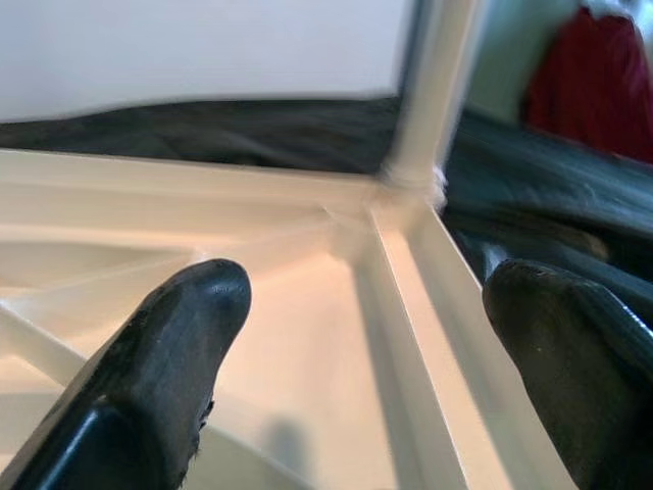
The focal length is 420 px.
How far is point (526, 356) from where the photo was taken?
86mm

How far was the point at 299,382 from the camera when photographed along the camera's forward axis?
0.184 metres

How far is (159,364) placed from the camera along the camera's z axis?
0.063 m

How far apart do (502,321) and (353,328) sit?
0.424 feet

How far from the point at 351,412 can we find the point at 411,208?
0.171 m

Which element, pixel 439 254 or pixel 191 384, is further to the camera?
pixel 439 254

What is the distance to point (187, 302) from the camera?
7.3cm

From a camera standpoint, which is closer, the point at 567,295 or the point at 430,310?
the point at 567,295

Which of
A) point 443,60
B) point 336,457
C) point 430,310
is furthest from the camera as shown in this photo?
point 443,60

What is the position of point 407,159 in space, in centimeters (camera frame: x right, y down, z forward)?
(5.8, -6.6, 31.8)

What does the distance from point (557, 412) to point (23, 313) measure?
191 mm

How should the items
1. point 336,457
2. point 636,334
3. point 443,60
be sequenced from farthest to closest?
point 443,60 → point 336,457 → point 636,334

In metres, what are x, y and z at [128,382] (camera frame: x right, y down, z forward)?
(-0.028, 0.019, 0.058)

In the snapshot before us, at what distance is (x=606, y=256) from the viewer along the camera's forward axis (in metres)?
0.339

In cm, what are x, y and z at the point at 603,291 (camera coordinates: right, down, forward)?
(4.8, 0.8, 7.4)

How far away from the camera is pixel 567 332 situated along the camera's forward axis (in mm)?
72

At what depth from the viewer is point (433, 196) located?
316mm

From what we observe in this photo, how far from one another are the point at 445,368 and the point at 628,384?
14.1cm

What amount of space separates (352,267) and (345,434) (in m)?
0.116

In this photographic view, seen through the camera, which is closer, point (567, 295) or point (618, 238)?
point (567, 295)

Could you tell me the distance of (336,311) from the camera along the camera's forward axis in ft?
0.746

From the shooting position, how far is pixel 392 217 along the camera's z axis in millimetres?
303

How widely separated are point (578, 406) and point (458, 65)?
27.2cm
